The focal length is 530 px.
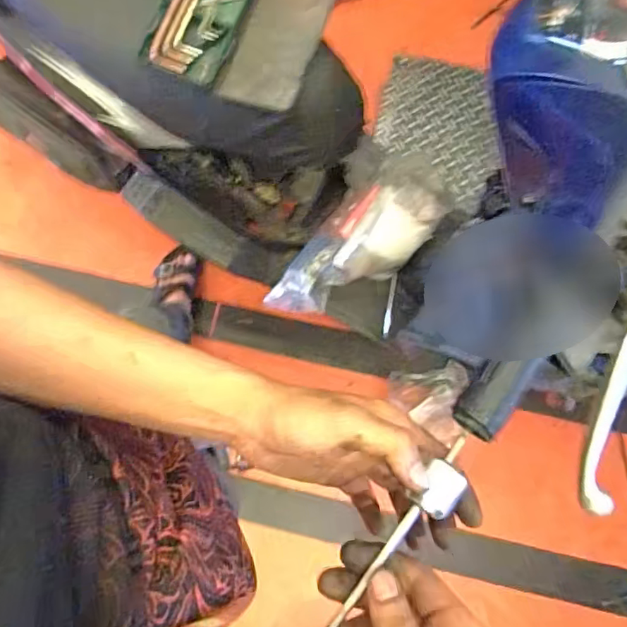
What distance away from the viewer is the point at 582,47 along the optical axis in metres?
0.370

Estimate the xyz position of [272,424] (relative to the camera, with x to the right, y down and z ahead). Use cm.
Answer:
(-2.5, 6.5, 31.4)

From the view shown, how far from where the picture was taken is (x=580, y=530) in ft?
4.294

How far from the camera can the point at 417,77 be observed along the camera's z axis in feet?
4.976

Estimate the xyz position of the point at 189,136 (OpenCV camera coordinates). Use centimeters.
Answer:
(-17.8, -25.3, 73.5)

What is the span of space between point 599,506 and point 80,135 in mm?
1072

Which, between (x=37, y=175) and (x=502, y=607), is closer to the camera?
(x=502, y=607)

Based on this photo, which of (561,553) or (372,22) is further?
(372,22)

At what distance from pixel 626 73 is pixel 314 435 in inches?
12.15

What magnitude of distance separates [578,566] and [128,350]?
141.5 cm

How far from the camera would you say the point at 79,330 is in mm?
313

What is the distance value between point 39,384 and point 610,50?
0.433 m

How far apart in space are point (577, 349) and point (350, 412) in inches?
15.86

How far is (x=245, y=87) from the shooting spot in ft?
2.023

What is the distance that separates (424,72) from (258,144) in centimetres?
101.0

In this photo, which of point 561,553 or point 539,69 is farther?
point 561,553

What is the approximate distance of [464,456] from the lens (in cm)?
135.4

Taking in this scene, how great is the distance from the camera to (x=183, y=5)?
0.631 meters

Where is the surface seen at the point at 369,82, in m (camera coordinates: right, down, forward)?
(0.166, -0.688, 1.536)

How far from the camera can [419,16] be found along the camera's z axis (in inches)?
60.05

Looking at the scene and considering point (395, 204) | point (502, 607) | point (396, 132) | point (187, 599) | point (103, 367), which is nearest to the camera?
point (103, 367)

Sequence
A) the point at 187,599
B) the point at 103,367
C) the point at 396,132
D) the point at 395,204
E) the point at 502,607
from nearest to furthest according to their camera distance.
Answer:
the point at 103,367
the point at 187,599
the point at 395,204
the point at 502,607
the point at 396,132

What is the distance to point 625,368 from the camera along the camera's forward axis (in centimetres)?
34.7
